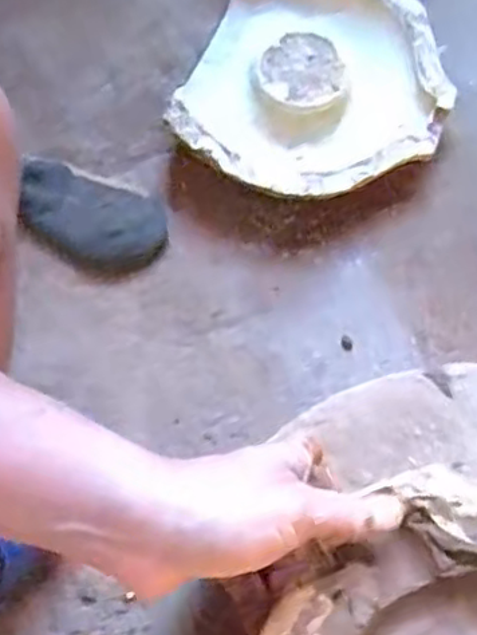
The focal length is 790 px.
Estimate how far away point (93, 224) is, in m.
0.80
